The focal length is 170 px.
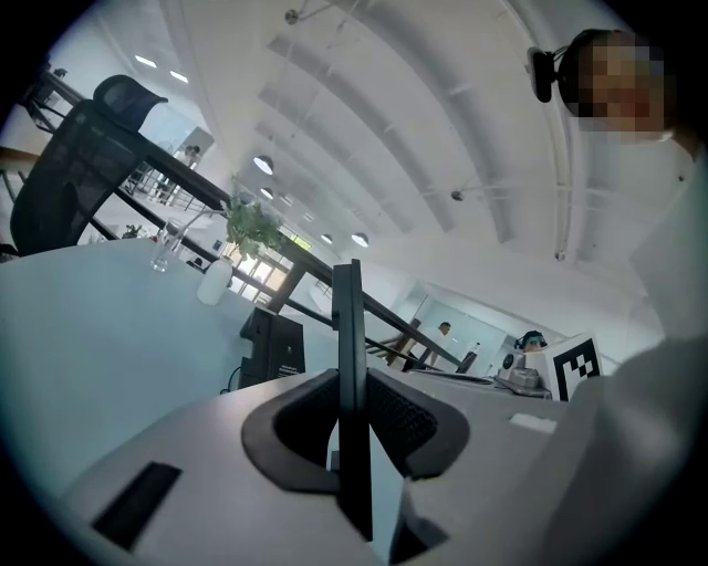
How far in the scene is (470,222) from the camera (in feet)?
9.653

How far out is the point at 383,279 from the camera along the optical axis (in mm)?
5081

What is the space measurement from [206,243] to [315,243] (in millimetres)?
4463

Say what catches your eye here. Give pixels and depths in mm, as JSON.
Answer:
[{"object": "handset", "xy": [347, 322], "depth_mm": 111}]

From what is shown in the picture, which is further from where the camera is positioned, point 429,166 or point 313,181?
point 313,181

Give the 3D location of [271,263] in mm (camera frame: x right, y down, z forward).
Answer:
(-3380, -820, 6473)

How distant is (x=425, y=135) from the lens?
2042mm

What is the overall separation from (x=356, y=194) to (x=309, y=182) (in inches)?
67.00

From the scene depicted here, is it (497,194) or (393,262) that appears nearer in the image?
(497,194)

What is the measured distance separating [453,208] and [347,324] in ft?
12.727

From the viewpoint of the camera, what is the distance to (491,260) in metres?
2.839

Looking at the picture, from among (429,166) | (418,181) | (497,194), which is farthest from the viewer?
(418,181)

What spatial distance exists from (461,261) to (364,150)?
3.263 metres

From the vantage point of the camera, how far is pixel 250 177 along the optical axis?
15.752 ft

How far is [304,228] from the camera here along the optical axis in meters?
6.799

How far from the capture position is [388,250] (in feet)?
16.486

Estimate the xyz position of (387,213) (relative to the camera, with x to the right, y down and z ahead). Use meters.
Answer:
(0.955, -1.941, 4.395)

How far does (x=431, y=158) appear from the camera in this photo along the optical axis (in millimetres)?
2374
